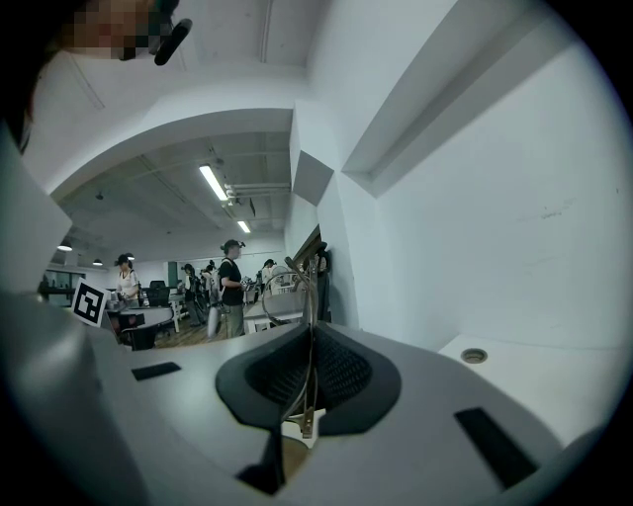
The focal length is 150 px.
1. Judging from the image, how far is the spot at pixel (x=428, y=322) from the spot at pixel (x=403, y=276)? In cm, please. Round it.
Just about 21 cm.
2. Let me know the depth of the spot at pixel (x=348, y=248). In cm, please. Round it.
Roughly 62 cm.
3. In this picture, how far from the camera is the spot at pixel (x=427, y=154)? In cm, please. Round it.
About 37 cm.
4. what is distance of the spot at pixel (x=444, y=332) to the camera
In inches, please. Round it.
About 15 in from the camera.
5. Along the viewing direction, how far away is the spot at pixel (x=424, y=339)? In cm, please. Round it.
The depth is 45 cm.
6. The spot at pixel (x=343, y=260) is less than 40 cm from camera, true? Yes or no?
No
